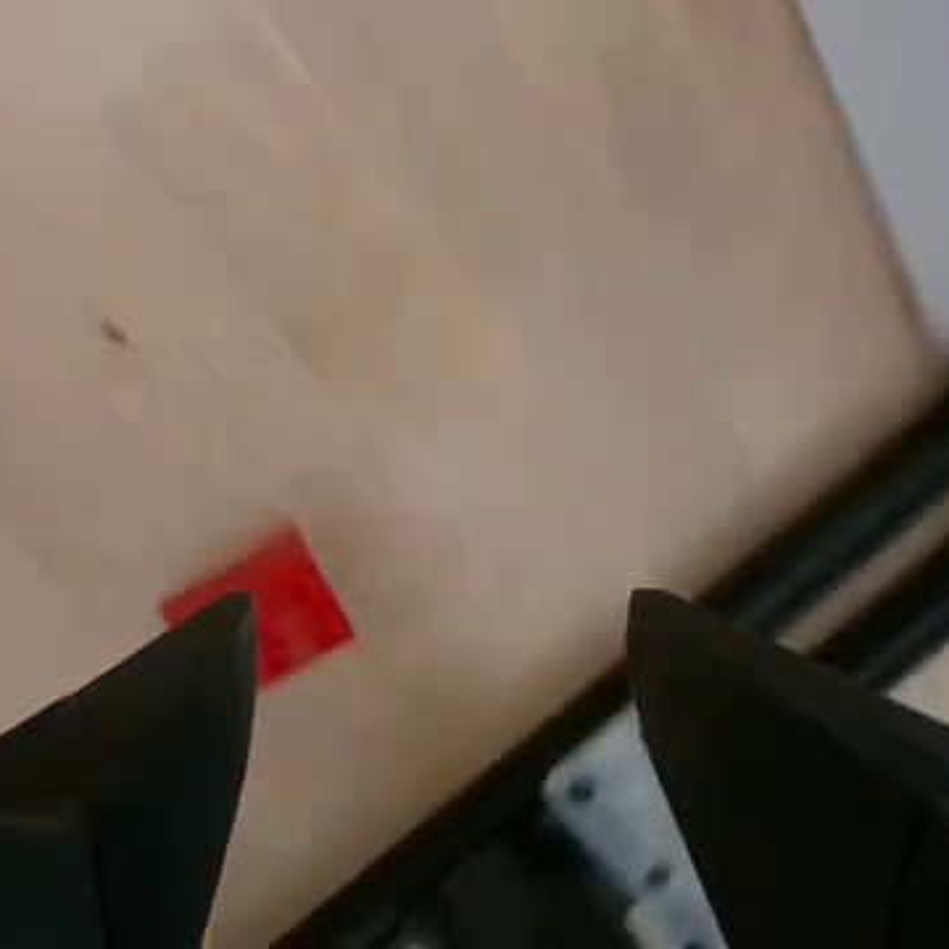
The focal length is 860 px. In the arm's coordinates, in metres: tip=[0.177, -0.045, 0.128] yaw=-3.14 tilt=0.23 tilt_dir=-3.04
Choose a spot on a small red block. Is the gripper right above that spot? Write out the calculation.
Small red block: pixel (296, 610)
Where the gripper would land: (274, 383)
Offset right in the image ~ 0.004 m
Offset up in the image ~ -0.067 m
Image right, in the arm's axes = (cos(yaw), sin(yaw)) = (cos(-3.14), sin(-3.14)) = (-1.000, -0.002)
Image up, in the arm's axes = (-sin(yaw), cos(yaw)) = (0.002, -1.000)
Move = offset right * image right + offset up * image up = 0.004 * (-1.000, -0.002) + (-0.067) * (0.002, -1.000) = (-0.004, 0.067) m
Target = tip + move = (0.177, -0.045) + (-0.004, 0.067) = (0.173, 0.022) m
Length of the move = sqrt((-0.004)**2 + 0.067**2) = 0.067 m
Lined up (within 0.02 m)? 0.067 >= 0.02, so no
